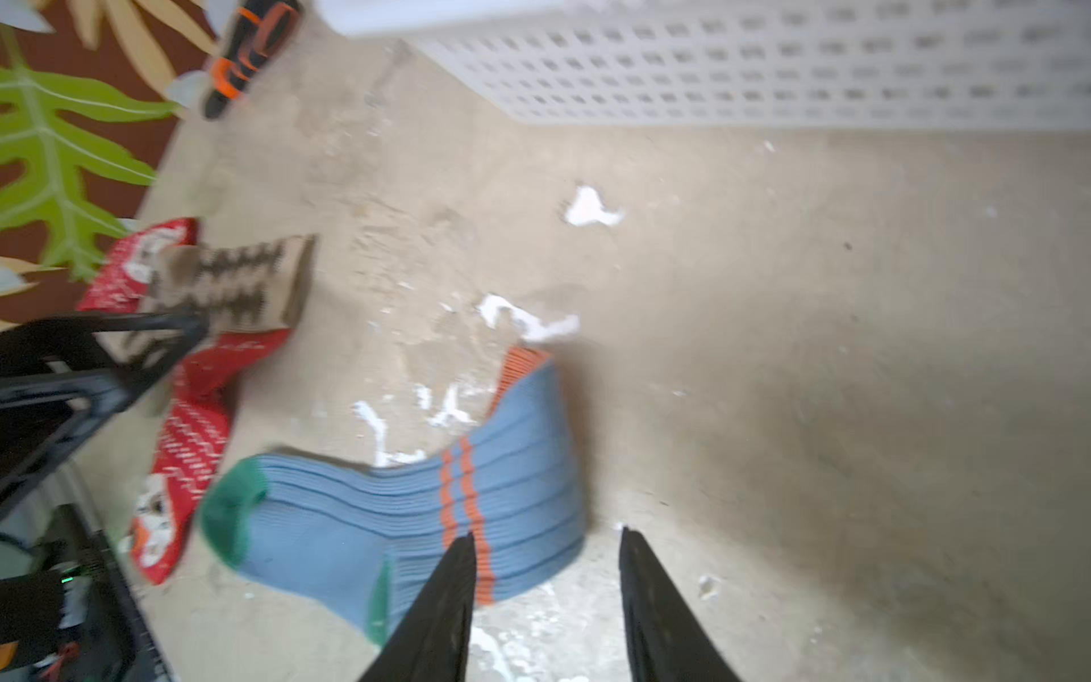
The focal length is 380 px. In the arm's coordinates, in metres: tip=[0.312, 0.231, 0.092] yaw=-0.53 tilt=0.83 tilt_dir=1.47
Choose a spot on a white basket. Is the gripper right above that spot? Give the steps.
White basket: pixel (983, 65)
Spot straight below the gripper: (620, 515)
Error right in the picture ≈ 0.119 m
Error up in the picture ≈ 0.121 m
Picture right, in the arm's axes = (cos(yaw), sin(yaw)) = (cos(-0.53), sin(-0.53)) = (0.863, -0.506)
Picture up, in the arm's axes = (-sin(yaw), cos(yaw)) = (0.506, 0.863)
Move = error right · picture right + error up · picture up = 0.119 · (0.863, -0.506) + 0.121 · (0.506, 0.863) = (0.164, 0.044) m
Target = tip + move = (0.312, 0.231) + (0.164, 0.044) = (0.476, 0.275) m
Length of the move = √(0.164² + 0.044²) = 0.170 m
Lined up (within 0.02 m)? 0.170 ≥ 0.02, so no
